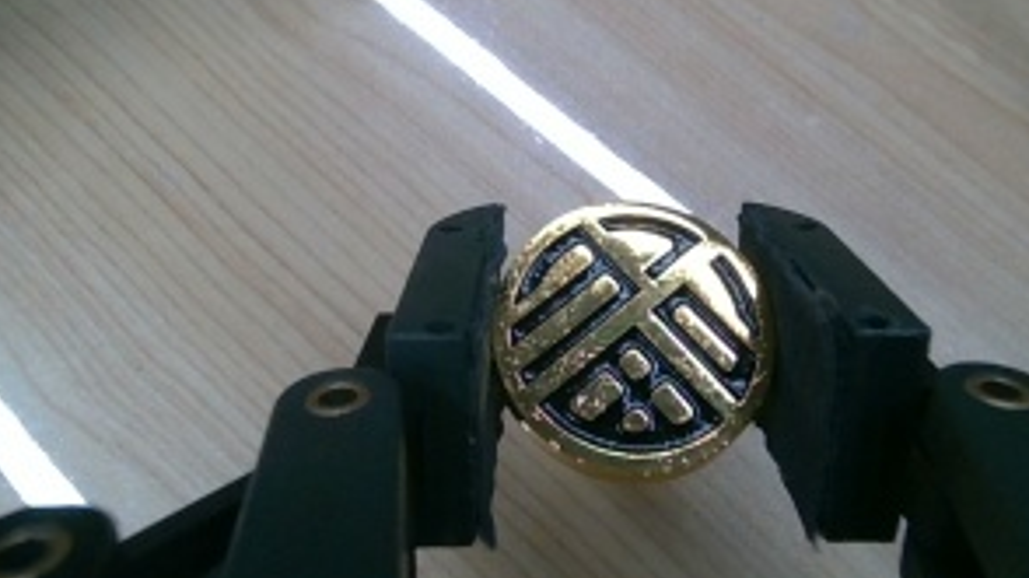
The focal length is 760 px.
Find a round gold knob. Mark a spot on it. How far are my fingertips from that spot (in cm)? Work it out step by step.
Where the fingertips would meet: pixel (615, 254), depth ≈ 11.2 cm
Round gold knob: pixel (628, 334), depth ≈ 8.7 cm
Ahead = object depth − fingertip depth = 8.7 − 11.2 = -2.5 cm
Right of the fingertips ≈ 0.0 cm
Down from the fingertips ≈ 0.8 cm
Straight-line distance = √(ahead² + right² + down²) = √((-2.5)² + 0.0² + 0.8²) = 2.6 cm
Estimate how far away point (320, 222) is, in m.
0.144
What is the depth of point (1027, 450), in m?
0.060
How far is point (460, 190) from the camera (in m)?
0.148
